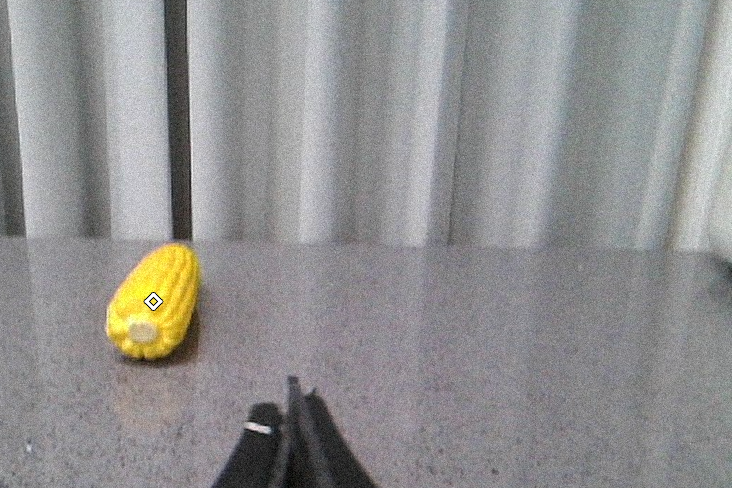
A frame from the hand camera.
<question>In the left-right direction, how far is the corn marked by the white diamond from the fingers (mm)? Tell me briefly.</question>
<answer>Maybe 82 millimeters to the left.</answer>
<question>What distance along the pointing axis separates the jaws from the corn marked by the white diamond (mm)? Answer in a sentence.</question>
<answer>That'd be 294 millimeters.</answer>
